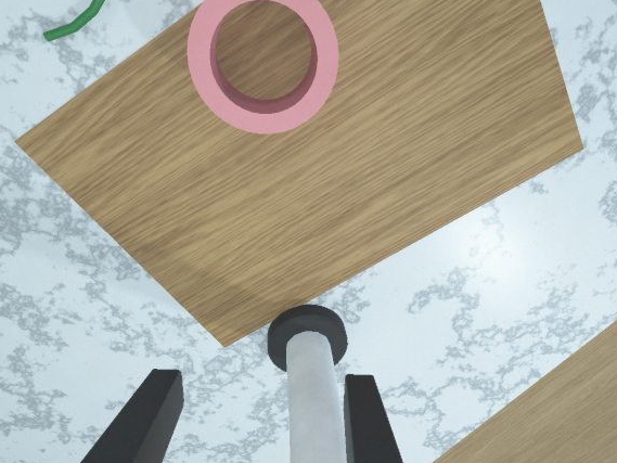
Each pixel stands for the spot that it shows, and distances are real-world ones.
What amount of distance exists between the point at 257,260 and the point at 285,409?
9.00 inches

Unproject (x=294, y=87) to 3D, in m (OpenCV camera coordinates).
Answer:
(-0.012, -0.121, 0.370)

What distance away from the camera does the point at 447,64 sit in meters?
0.372

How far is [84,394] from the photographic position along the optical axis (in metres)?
0.518

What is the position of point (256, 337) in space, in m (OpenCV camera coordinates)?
(-0.059, 0.121, 0.500)

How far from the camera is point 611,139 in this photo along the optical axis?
42.1 centimetres

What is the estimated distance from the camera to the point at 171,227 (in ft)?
1.386

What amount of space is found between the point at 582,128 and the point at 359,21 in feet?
0.777

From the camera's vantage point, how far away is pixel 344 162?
40.6cm

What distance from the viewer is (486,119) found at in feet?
1.309

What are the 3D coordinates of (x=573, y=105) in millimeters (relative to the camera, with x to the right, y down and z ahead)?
(242, -115, 401)

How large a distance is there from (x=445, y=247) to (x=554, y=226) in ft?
0.387

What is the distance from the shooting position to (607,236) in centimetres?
47.7

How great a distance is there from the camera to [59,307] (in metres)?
0.456

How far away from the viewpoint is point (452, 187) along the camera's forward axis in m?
0.429

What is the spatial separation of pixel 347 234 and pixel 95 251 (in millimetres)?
246

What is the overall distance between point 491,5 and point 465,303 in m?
0.305

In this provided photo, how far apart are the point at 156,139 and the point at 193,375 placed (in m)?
0.286
